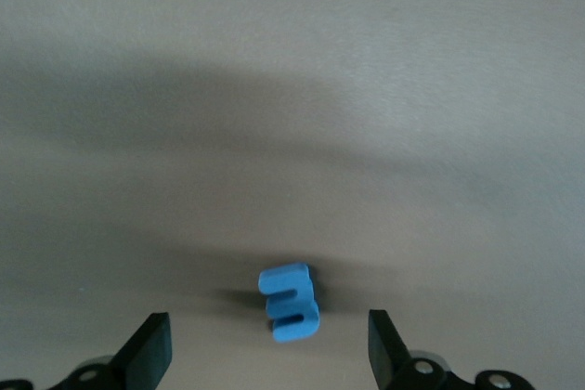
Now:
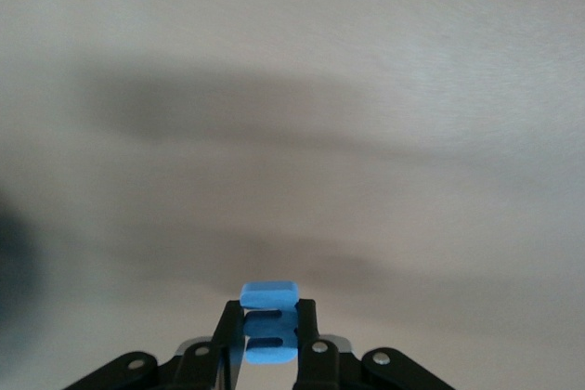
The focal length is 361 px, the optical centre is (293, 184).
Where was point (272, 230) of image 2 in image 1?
[184, 238]
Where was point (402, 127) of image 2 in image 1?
[341, 114]
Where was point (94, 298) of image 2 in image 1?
out of view
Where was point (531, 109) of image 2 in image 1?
[487, 98]
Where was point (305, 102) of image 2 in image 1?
[224, 79]
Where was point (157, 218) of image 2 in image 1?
[35, 222]
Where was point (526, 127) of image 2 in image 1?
[481, 119]
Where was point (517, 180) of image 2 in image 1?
[470, 180]
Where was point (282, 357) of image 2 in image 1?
moved
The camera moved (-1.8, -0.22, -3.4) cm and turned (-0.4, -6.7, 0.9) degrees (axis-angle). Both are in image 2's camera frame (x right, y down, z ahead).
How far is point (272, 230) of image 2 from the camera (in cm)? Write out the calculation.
In image 1: (184, 238)
Lens distortion: small
With the camera's turn undone = (184, 238) rotated by (0.4, 6.7, -0.9) degrees = (230, 235)
Parallax in x = 230 - 272 = -42 px
Pixels from centre = 230 - 293 = -63 px
Depth = (focal length * move right - pixels from centre * move ahead) / parallax = (361 * (-1.8) - (-63) * (-3.4)) / (-42) = (-649.8 - 214.2) / (-42) = -864 / (-42) = 20.6 cm
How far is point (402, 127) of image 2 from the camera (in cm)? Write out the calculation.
In image 1: (341, 114)
Lens distortion: small
With the camera's turn undone = (341, 114) rotated by (0.4, 6.7, -0.9) degrees = (384, 109)
Parallax in x = 384 - 402 = -18 px
Pixels from centre = 384 - 293 = 91 px
Depth = (focal length * move right - pixels from centre * move ahead) / parallax = (361 * (-1.8) - 91 * (-3.4)) / (-18) = (-649.8 - (-309.4)) / (-18) = -340.4 / (-18) = 18.9 cm
